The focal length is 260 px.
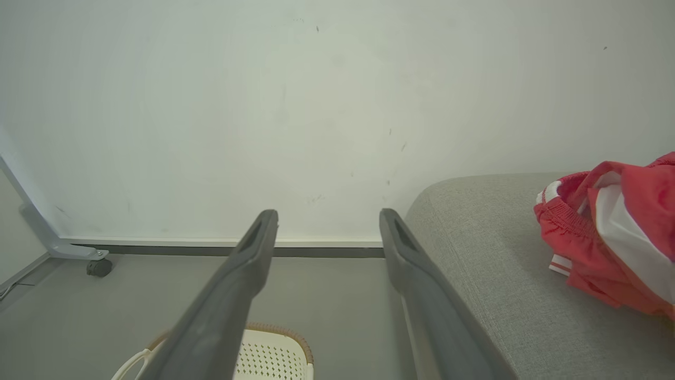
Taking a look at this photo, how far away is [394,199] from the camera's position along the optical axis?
2.194 ft

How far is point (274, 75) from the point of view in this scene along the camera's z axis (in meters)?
0.542

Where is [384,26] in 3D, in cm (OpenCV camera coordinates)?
(9.1, -34.4, 47.6)

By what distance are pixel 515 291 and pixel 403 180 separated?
410 millimetres

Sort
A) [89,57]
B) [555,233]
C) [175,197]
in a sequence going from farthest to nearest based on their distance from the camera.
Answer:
[175,197]
[89,57]
[555,233]

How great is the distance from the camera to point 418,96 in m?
0.535

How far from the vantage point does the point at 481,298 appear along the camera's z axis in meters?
0.275

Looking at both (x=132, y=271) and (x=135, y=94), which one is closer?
(x=135, y=94)

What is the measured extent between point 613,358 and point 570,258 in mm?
81

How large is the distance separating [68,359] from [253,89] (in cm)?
77.8

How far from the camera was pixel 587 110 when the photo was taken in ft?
1.663

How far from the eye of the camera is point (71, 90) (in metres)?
0.603

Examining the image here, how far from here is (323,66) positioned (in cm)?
52.3

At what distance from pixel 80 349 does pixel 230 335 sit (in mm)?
868

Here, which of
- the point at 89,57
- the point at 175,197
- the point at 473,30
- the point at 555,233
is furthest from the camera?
the point at 175,197

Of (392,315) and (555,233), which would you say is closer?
(555,233)

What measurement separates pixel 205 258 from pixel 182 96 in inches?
19.64

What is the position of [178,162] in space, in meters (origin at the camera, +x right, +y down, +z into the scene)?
(-0.416, -0.127, 0.678)

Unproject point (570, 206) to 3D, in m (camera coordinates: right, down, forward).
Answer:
(0.216, -0.004, 0.230)

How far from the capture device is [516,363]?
214 mm

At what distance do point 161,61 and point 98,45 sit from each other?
0.497ft

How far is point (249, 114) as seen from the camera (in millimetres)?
592

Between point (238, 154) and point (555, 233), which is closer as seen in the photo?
point (555, 233)
